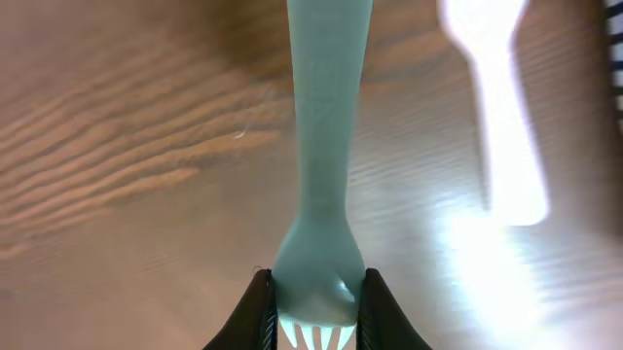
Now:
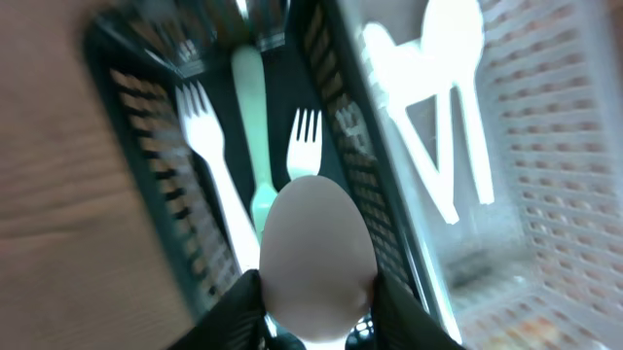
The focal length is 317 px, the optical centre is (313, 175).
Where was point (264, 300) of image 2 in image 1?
on the gripper
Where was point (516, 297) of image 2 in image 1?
out of view
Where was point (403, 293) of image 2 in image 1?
on the gripper
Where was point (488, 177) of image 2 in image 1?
out of view
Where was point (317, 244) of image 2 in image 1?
moved
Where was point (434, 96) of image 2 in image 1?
out of view
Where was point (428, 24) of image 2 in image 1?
out of view
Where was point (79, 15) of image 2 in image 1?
out of view
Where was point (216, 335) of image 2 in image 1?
on the gripper
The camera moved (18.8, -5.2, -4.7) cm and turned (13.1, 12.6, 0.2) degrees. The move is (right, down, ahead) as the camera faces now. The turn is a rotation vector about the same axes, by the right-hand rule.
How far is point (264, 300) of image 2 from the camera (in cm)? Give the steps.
Same point in image 1: it moves with the camera, so can't triangulate
Depth ≈ 9.1 cm
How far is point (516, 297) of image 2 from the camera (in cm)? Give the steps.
Same point in image 1: out of view, so can't triangulate
Depth ≈ 26.9 cm
